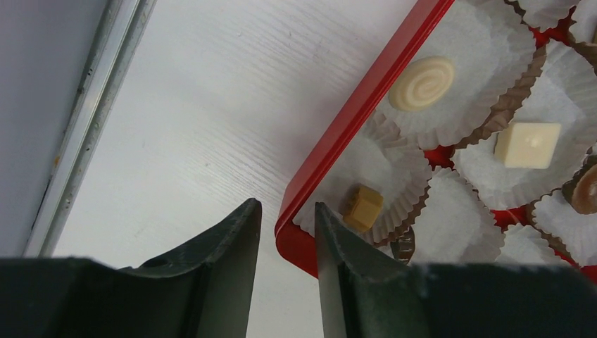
From where the picture was taken, the point at (x=82, y=59) is about 20.8 cm away.
From where the picture was taken, the point at (x=94, y=230) is about 23.2 cm away.
Comparing the point at (x=109, y=100) and the point at (x=438, y=45), the more distant object is the point at (x=109, y=100).
The depth at the point at (x=333, y=119) is 19.6 cm.
The range from the camera to the point at (x=167, y=167) is 21.4 cm.
Measured from the camera, the point at (x=90, y=186) is 22.2 cm away.
